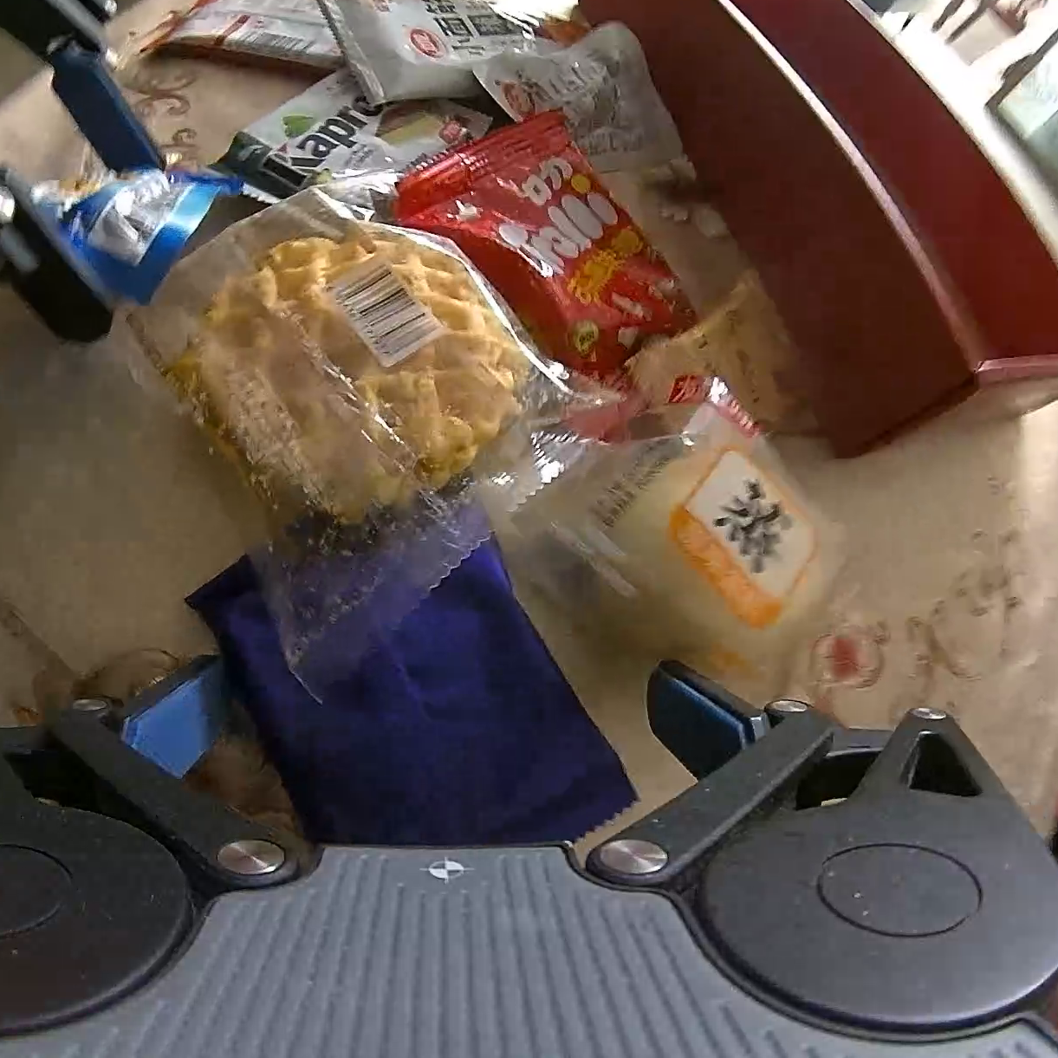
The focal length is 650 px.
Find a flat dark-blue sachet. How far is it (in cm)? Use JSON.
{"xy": [438, 711], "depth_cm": 13.9}
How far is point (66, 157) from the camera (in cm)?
17.7
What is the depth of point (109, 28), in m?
0.202
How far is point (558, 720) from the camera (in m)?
0.145
